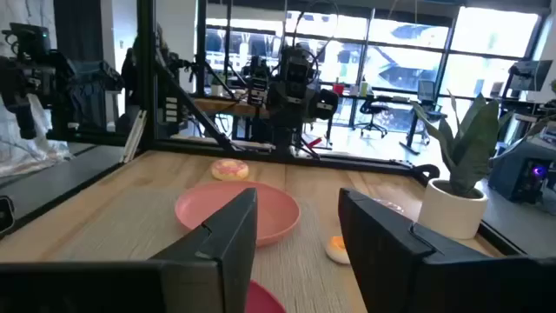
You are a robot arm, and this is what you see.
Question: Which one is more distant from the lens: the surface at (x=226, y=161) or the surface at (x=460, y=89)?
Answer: surface at (x=460, y=89)

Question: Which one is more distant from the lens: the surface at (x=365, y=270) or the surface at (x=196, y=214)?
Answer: surface at (x=196, y=214)

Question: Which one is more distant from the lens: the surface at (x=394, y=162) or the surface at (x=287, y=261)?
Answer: surface at (x=394, y=162)

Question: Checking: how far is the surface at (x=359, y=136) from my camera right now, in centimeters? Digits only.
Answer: 460.2

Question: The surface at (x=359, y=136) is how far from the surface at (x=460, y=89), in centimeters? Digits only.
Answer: 176.6

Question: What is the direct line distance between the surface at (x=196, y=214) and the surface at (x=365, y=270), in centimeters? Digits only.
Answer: 40.5

